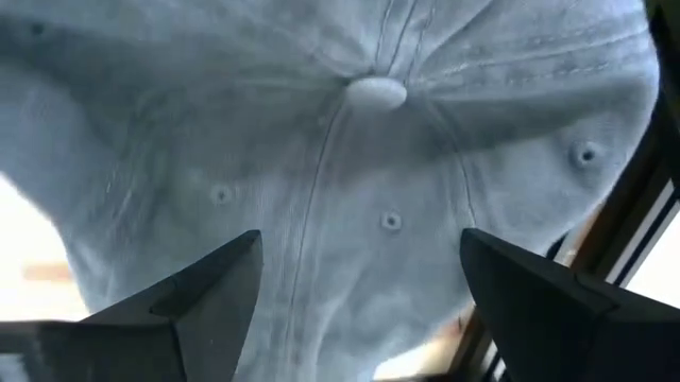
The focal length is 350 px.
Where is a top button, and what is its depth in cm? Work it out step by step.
Position in the image: (376, 93)
Edge pixels: (346, 94), (406, 94)
Apparent size = 406 − 346 = 60 px
Physical size ≈ 1.9 cm
Depth = focal length × physical size / apparent size = 350 × 1.9 / 60 = 11.1 cm
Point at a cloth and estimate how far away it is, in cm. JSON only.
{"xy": [357, 126], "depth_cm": 11.9}
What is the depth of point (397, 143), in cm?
12.3
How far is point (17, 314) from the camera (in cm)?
13.9
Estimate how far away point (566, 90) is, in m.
0.102
